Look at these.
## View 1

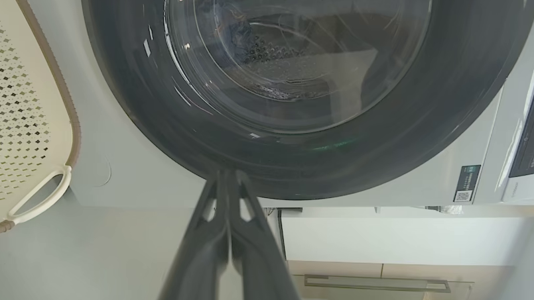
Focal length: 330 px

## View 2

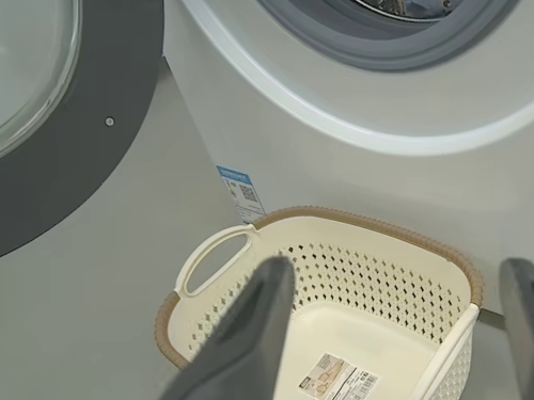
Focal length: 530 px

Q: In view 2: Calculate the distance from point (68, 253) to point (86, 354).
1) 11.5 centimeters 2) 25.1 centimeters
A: 2
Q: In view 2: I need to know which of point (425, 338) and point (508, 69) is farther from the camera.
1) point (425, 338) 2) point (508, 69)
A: 1
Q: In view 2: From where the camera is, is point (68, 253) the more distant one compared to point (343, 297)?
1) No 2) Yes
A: 2
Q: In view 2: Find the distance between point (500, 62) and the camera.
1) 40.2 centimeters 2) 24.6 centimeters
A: 1
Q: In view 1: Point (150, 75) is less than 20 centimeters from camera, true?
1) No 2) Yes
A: 1
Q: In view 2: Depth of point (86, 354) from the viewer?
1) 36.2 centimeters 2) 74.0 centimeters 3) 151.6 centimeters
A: 2
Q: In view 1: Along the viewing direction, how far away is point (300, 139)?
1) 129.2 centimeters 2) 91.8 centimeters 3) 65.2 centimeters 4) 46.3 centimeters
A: 4
